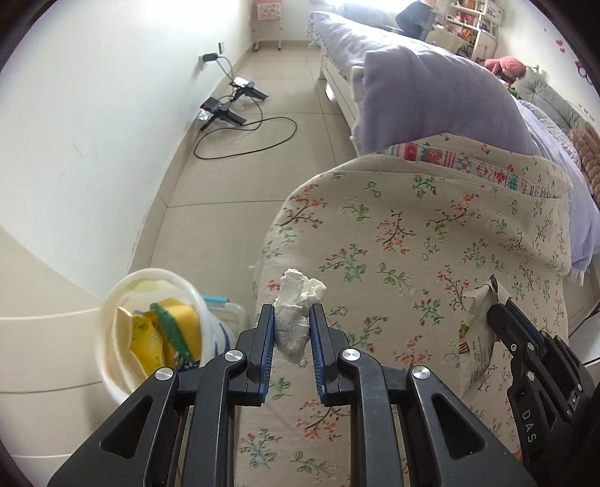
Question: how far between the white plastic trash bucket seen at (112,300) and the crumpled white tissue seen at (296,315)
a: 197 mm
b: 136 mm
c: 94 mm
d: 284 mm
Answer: d

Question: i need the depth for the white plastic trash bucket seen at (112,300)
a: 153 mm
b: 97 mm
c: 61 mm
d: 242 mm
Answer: d

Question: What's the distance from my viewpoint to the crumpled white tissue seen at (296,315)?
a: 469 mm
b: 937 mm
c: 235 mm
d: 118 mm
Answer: d

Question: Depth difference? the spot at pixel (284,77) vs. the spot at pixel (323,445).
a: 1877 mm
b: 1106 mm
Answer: b

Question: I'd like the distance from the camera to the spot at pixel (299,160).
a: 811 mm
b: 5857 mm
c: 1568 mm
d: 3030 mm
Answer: a

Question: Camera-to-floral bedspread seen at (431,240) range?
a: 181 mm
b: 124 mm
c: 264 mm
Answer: c

